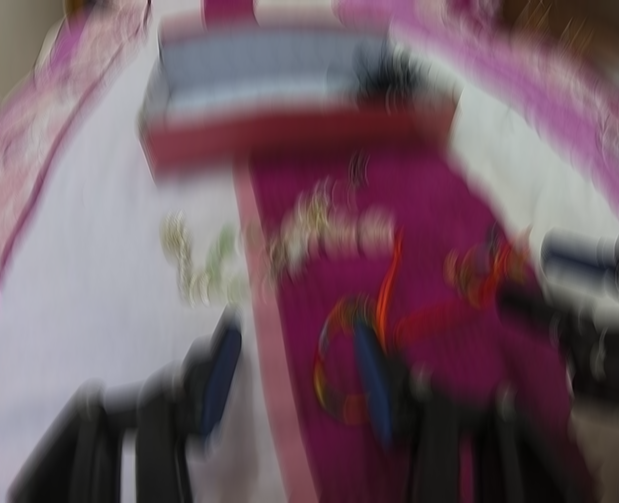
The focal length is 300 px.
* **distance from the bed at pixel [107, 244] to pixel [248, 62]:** 25.4 cm
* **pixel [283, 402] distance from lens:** 11.5 cm
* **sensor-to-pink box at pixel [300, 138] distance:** 20.8 cm
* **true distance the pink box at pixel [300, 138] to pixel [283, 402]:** 17.5 cm
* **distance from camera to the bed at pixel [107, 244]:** 15.6 cm
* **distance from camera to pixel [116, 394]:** 10.6 cm
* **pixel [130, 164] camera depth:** 20.3 cm
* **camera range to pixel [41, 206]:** 17.4 cm
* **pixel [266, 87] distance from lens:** 29.2 cm
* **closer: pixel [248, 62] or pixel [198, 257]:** pixel [198, 257]
